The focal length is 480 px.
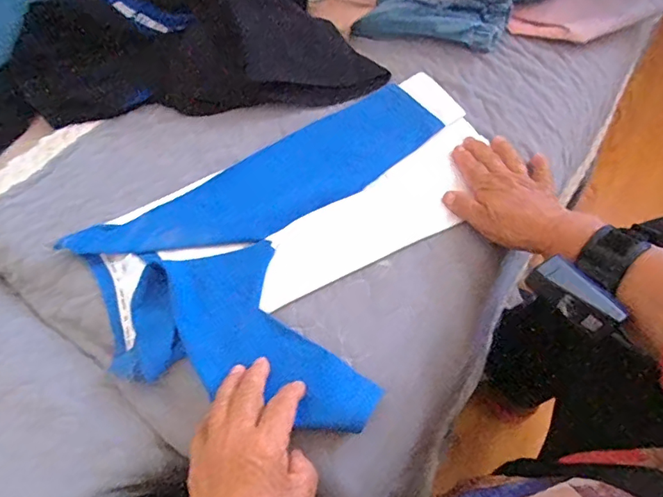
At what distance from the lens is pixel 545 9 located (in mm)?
637

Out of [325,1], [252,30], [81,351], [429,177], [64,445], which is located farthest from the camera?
[325,1]

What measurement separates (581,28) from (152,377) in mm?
646

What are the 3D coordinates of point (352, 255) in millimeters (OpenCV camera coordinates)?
(20, 7, 465)

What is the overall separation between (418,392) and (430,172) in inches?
9.09

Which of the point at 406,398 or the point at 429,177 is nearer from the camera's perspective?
the point at 406,398

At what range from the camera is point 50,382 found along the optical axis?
424mm

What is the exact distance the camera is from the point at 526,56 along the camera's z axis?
612 mm

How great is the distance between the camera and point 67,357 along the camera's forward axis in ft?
1.46

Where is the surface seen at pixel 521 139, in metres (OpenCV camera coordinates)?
(0.215, -0.124, 0.551)

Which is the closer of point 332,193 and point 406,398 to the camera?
point 406,398

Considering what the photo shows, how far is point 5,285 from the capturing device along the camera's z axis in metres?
0.53

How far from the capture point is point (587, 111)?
1.978 ft

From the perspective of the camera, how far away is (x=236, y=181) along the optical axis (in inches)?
20.67

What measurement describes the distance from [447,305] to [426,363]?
0.06 m

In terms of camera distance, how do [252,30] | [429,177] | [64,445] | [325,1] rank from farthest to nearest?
[325,1] > [252,30] > [429,177] > [64,445]

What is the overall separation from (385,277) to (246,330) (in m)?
0.14

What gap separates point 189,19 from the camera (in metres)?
0.60

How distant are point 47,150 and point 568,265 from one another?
571mm

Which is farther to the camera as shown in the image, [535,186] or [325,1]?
[325,1]

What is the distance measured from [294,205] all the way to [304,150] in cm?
7.7

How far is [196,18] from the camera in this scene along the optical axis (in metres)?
0.60

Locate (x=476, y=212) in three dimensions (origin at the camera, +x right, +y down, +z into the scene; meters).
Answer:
(0.137, -0.034, 0.459)
